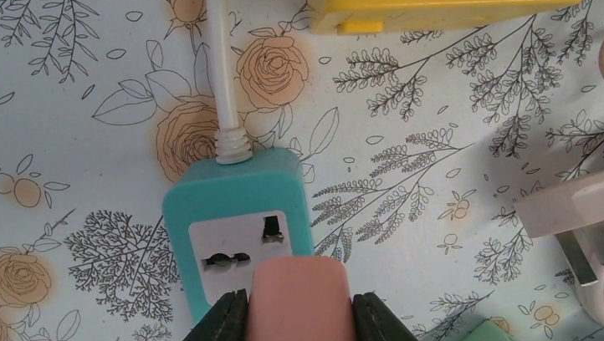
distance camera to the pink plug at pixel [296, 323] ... 8 centimeters
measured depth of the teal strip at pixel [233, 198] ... 12 centimeters
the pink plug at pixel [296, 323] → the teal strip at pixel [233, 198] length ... 5 centimeters
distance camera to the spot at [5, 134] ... 14 centimeters
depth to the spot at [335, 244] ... 16 centimeters
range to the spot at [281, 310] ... 8 centimeters
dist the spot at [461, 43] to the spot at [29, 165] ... 18 centimeters
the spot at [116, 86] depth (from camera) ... 14 centimeters
